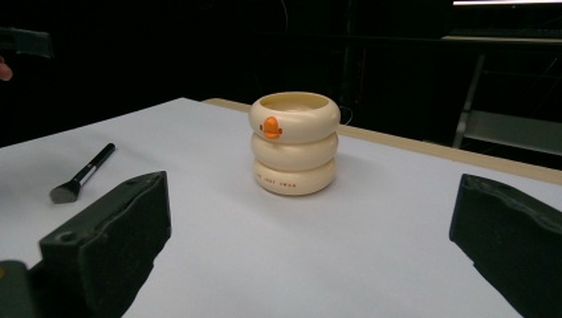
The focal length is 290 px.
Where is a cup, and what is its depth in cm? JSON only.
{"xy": [293, 117], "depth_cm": 28.4}
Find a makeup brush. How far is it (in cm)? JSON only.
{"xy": [62, 195], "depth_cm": 32.5}
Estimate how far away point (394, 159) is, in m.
0.402
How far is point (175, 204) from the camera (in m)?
0.322
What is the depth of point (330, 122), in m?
0.298
